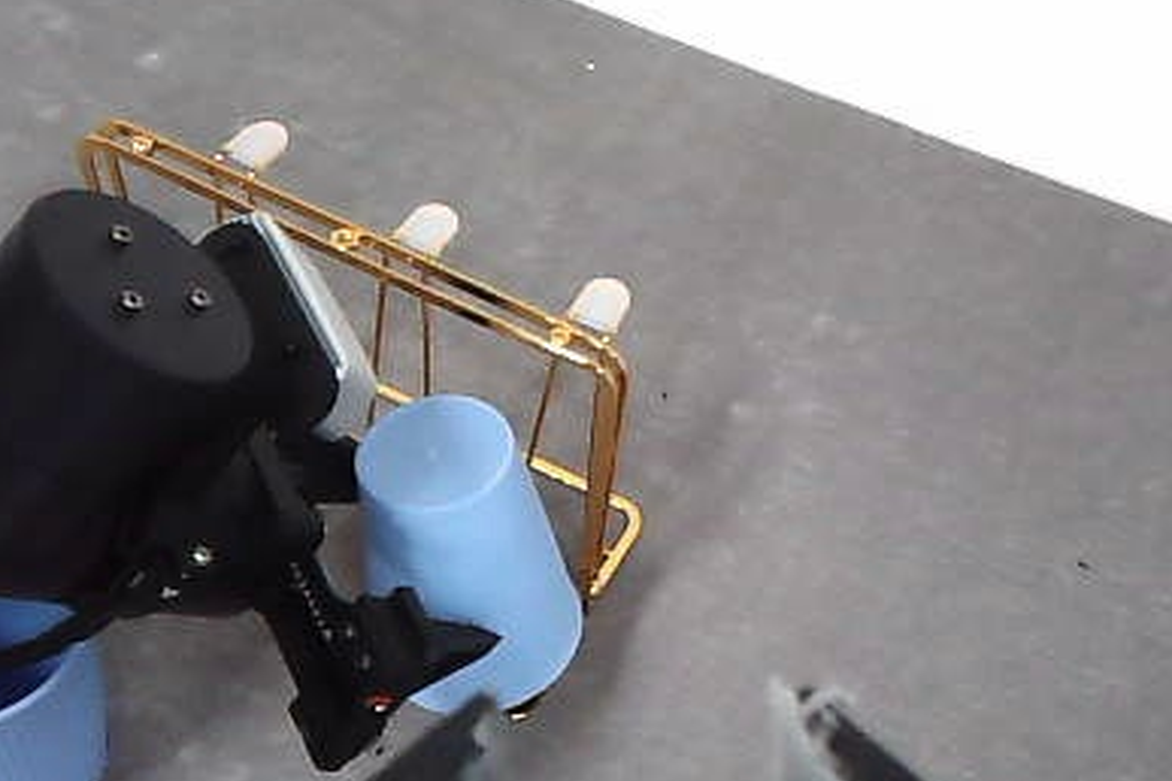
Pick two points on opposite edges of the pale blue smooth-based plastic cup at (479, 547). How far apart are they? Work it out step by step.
Real size: about 6.8 cm
Opposite edges: (373, 590), (550, 520)
Size in the image = sqrt((550 - 373)^2 + (590 - 520)^2) = 190 px
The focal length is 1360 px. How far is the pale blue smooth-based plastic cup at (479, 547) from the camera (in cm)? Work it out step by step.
Distance = focal length * real size / size in the image = 1360 * 6.8 / 190 = 48.7 cm
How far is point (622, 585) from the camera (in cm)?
62.5
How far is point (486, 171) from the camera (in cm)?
78.3
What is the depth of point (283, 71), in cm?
80.8
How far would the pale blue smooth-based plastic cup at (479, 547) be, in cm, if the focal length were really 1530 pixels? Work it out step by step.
Distance = focal length * real size / size in the image = 1530 * 6.8 / 190 = 54.8 cm
